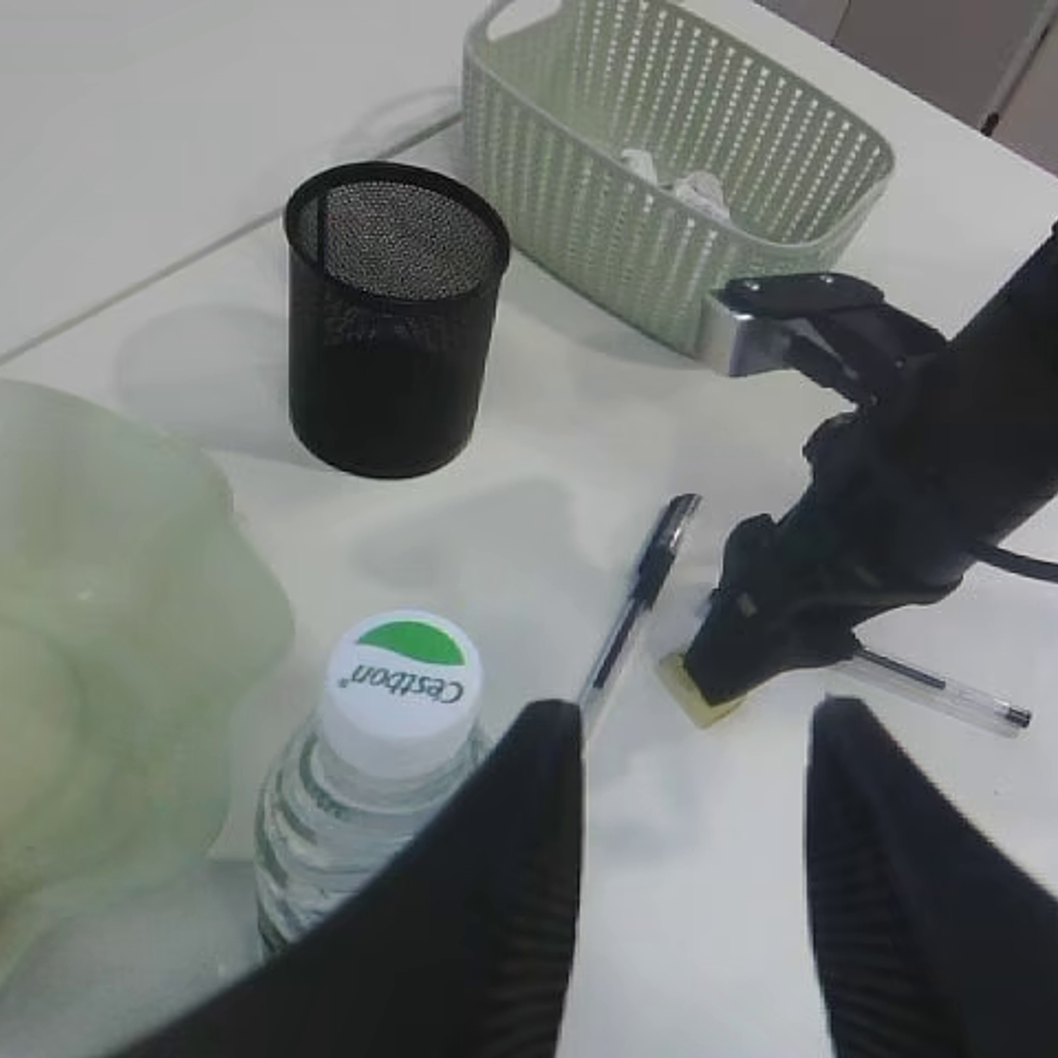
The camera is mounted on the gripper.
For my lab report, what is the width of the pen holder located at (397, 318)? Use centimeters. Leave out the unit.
7.8

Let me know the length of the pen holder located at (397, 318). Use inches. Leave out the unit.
5.1

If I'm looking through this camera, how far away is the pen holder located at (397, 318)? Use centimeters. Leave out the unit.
40.1

